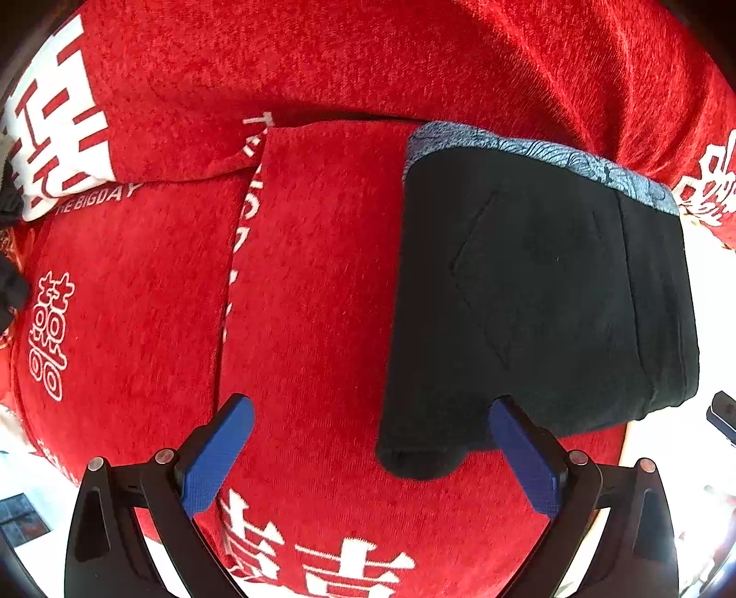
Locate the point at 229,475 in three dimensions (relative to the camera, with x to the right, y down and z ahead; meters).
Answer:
(-0.121, 0.140, 0.192)

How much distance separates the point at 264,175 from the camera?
237mm

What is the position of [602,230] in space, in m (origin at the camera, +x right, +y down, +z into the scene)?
(0.146, -0.051, 0.127)

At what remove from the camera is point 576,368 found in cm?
11.6

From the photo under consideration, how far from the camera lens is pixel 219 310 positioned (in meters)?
0.225

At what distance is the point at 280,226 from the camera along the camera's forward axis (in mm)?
228

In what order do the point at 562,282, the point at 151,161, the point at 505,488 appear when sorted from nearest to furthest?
the point at 562,282 < the point at 505,488 < the point at 151,161

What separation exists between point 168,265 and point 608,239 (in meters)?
0.360

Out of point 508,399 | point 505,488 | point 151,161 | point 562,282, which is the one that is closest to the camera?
point 508,399

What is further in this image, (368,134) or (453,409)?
(368,134)

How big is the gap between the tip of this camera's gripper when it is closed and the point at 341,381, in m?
0.064

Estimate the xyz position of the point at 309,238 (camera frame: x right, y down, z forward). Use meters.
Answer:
(-0.048, -0.060, 0.219)

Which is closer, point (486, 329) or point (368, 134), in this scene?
point (486, 329)

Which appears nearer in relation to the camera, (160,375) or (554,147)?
(554,147)

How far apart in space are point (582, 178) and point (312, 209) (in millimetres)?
210

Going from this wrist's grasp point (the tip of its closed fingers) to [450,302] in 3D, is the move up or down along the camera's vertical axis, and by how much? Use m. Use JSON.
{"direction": "up", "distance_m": 0.040}

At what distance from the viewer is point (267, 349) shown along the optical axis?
0.207 metres

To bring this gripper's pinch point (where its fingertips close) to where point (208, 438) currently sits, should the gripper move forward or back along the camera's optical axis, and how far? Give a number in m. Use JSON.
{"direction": "back", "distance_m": 0.056}

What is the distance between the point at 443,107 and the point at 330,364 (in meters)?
0.223

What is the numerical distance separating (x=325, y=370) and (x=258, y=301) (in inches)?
3.22

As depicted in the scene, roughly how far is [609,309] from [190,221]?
352mm

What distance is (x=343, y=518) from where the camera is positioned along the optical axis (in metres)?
0.171

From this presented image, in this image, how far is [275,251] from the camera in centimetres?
22.4

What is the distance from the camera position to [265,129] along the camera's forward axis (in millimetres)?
222

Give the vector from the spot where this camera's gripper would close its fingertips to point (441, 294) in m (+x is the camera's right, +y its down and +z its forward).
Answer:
(0.034, -0.044, 0.000)

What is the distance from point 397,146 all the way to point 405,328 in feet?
0.556

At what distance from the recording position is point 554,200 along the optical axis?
131mm
